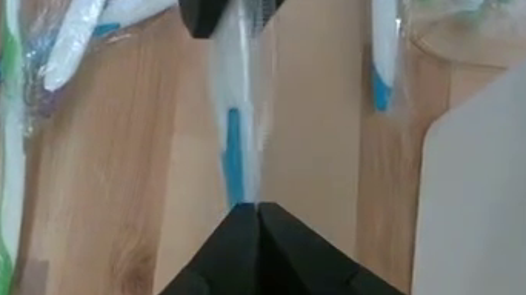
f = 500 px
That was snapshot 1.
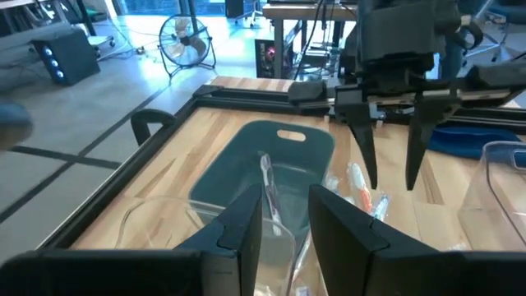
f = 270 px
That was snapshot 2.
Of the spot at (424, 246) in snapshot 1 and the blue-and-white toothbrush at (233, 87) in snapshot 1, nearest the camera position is the blue-and-white toothbrush at (233, 87) in snapshot 1.
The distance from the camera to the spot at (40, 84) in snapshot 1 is 19.8 centimeters.
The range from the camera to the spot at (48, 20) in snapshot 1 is 20.9 centimeters.
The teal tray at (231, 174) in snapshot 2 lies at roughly 39.3 centimeters from the camera.
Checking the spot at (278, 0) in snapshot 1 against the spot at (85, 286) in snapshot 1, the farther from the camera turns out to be the spot at (85, 286) in snapshot 1.
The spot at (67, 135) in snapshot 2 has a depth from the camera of 222.1 centimeters.
